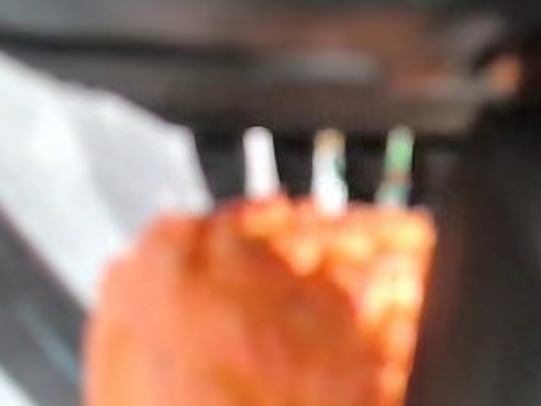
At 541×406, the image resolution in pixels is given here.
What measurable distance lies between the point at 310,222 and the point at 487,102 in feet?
0.202

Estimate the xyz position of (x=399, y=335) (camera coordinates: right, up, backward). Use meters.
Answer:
(0.025, -0.026, -0.088)

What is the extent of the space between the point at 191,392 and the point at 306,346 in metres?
0.021

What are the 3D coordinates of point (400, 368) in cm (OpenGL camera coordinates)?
(2.3, -2.9, -8.0)

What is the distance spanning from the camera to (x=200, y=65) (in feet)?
0.207

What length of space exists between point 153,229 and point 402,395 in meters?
0.057

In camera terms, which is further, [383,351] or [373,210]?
[373,210]

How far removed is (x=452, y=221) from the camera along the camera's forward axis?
0.055 metres

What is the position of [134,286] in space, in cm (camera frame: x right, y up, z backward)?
(-2.5, -1.6, -9.3)

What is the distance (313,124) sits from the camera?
0.093 metres

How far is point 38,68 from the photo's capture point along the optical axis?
65mm

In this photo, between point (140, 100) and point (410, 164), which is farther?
point (410, 164)

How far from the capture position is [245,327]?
8.3 cm

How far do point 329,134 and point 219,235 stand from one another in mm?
34

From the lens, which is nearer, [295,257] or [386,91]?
[386,91]

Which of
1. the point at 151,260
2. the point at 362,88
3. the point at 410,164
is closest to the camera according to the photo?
the point at 362,88

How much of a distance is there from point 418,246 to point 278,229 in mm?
34

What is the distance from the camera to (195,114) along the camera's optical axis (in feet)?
0.285

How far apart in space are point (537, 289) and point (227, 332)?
0.053m

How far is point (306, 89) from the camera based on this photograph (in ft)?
0.229

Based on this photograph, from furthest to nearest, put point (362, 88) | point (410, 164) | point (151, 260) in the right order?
1. point (410, 164)
2. point (151, 260)
3. point (362, 88)

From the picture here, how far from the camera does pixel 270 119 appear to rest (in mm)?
89

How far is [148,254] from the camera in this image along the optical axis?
0.093m
